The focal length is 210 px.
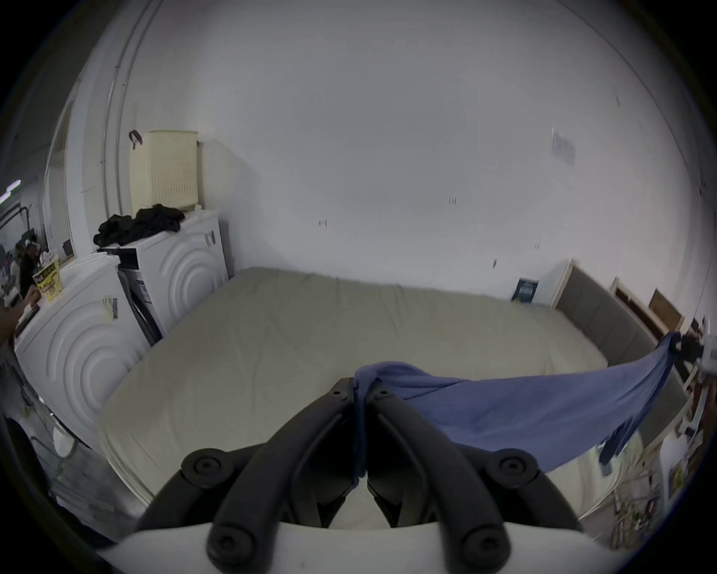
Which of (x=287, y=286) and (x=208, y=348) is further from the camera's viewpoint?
(x=287, y=286)

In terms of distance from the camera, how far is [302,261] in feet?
3.909

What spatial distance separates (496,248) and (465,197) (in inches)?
13.80

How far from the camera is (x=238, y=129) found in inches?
33.06

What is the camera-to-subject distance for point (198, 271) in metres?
0.886

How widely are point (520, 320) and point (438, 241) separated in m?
0.609

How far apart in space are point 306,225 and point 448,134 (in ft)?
2.866

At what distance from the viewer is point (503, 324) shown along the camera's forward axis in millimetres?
864

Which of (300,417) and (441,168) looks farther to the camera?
(441,168)

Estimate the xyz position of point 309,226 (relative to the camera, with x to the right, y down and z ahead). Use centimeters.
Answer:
(-26.3, -33.0, 108.9)

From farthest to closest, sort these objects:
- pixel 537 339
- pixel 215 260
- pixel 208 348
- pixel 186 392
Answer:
pixel 215 260
pixel 537 339
pixel 208 348
pixel 186 392

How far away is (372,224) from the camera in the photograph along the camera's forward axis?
1.049 m

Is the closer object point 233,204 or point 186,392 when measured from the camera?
point 186,392

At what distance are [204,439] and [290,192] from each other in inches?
43.36

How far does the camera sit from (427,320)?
0.855m

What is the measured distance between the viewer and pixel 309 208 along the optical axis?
1.043m

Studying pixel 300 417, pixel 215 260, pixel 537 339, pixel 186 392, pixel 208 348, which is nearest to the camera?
pixel 300 417

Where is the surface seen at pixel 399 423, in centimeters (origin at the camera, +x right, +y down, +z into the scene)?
(1.5, 5.0, 6.8)

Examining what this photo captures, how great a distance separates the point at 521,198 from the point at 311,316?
121.6cm

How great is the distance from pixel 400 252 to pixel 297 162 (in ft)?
2.358

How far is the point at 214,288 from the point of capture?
1.029m

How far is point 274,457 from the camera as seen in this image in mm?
47

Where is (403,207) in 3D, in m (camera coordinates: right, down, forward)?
(0.219, -0.398, 0.990)
